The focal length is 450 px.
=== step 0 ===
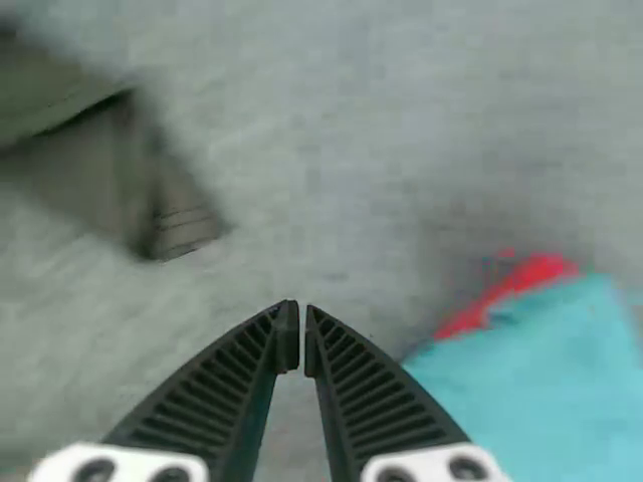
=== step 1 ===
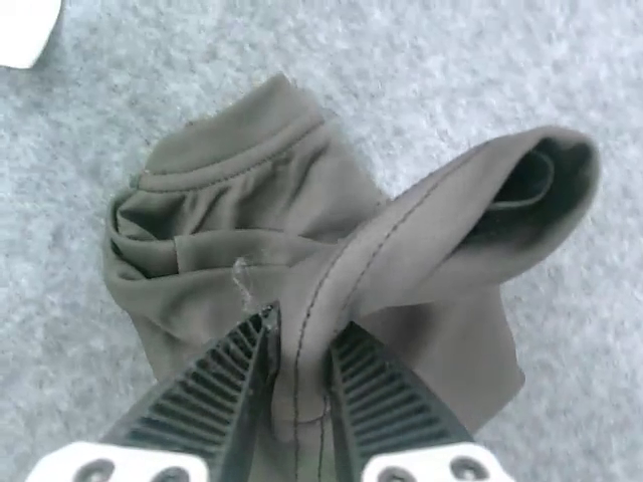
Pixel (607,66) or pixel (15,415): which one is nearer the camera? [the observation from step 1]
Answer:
pixel (15,415)
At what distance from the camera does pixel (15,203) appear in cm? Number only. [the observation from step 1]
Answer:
18.7
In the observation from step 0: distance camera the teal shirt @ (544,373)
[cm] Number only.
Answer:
27.7
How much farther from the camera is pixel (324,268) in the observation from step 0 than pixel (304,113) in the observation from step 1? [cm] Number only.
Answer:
10.0
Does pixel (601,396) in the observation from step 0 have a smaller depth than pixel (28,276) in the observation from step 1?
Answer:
No
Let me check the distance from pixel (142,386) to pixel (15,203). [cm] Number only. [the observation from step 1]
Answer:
9.2
